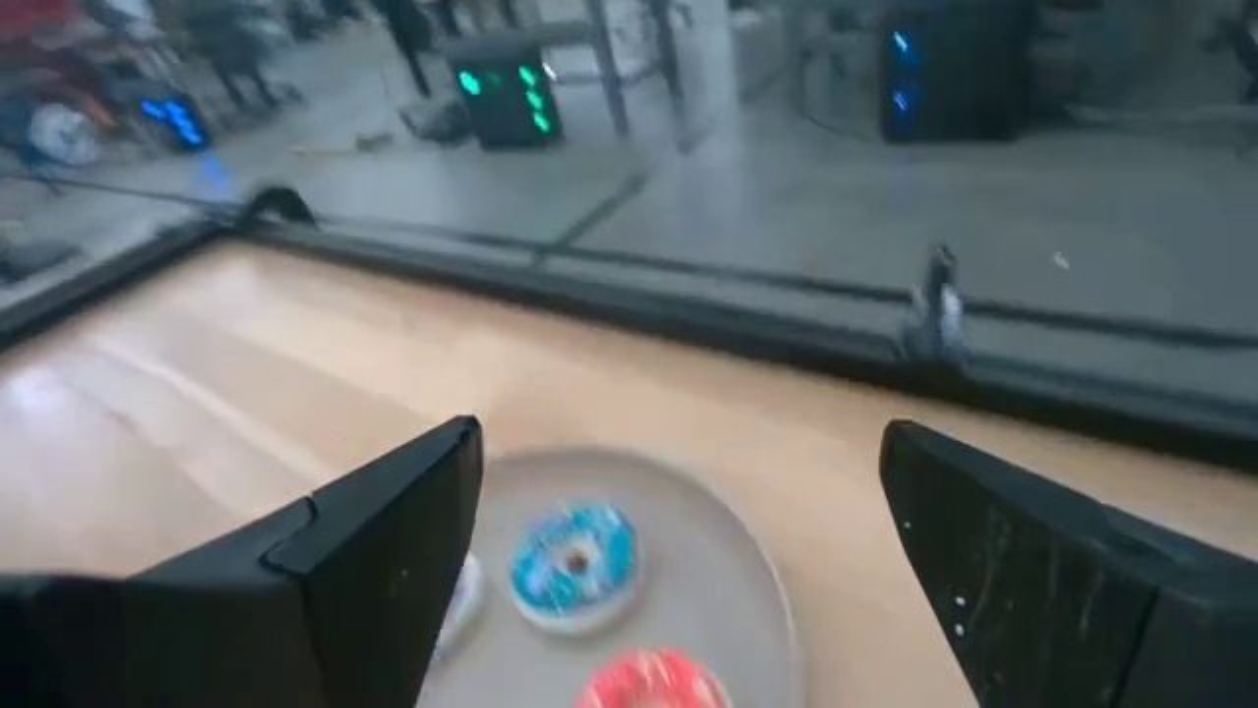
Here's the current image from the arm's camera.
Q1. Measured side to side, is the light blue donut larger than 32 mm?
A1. yes

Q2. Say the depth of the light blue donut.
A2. 236 mm

